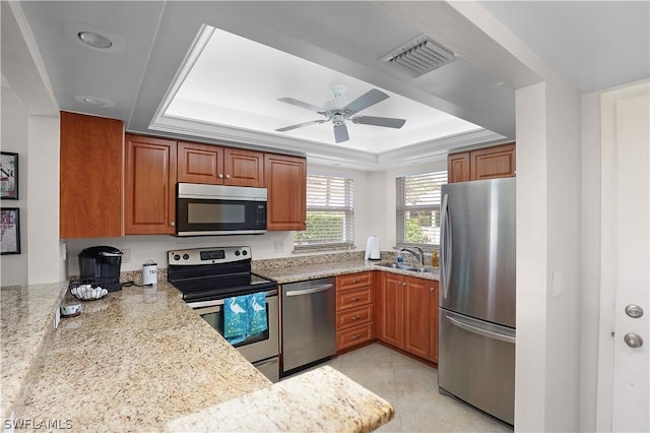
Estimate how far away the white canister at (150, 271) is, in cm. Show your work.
Edges: (150, 260), (149, 285)
True span ≈ 20.7 cm
Apparent span = √((150 − 149)² + (285 − 260)²) = 25 px
Focal length ≈ 320 px
Distance from the camera = focal length × true span / apparent span = 320 × 20.7 / 25 = 265.0 cm
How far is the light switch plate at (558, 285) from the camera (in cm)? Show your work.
Edges: (557, 270), (557, 295)
True span ≈ 12.7 cm
Apparent span = 295 − 270 = 25 px
Distance from the camera = focal length × true span / apparent span = 320 × 12.7 / 25 = 162.6 cm
